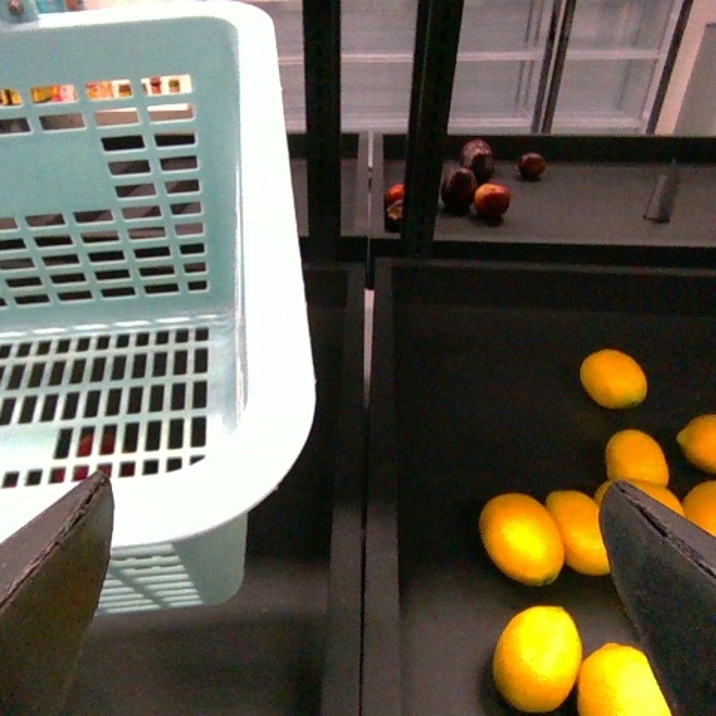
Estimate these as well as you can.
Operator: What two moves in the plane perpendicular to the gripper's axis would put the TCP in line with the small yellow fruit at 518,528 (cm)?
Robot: Right 16.5 cm; down 29.1 cm
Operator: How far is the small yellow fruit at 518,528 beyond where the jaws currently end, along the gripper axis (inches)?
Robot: Roughly 11.0 in
